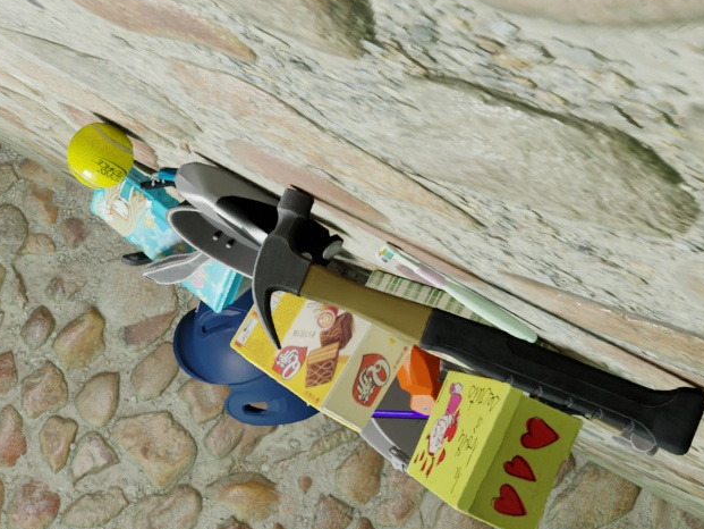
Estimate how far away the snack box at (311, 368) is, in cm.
114.0
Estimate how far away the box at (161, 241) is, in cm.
132.9
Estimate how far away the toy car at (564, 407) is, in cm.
121.7
